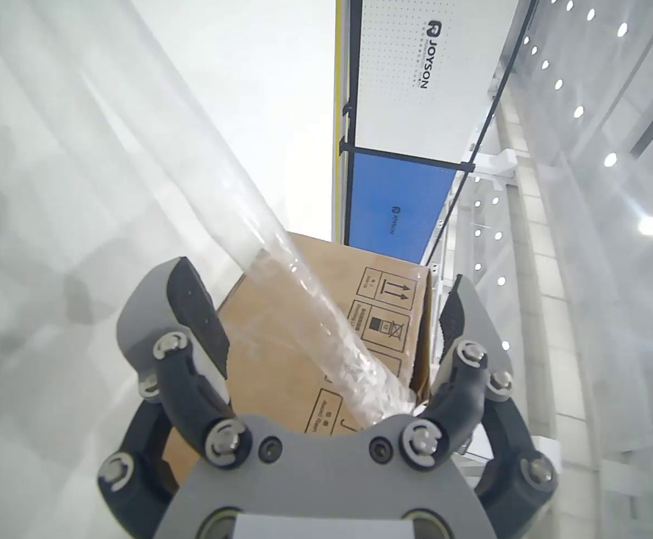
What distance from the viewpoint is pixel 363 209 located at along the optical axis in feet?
9.38

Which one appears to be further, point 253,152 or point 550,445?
point 550,445

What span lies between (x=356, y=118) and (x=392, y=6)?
756 mm

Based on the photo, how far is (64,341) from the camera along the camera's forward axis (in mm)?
113

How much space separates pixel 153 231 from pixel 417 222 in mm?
2835

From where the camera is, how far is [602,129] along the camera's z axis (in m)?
4.63

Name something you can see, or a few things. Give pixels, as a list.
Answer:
- clear strip [275, 248]

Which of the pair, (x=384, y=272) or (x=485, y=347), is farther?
(x=384, y=272)

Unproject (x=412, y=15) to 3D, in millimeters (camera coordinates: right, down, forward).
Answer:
(542, -1616, 1550)

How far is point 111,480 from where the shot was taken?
6.3cm

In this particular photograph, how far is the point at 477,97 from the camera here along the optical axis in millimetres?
1756

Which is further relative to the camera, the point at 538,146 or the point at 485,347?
the point at 538,146

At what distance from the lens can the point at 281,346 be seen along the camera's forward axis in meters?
0.20

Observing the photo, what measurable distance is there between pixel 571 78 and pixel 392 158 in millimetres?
6946

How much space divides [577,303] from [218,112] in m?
6.82

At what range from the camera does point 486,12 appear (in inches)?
55.27

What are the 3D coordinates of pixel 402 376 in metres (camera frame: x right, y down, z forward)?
(0.053, 0.075, 0.185)

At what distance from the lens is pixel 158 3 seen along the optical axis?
109 mm
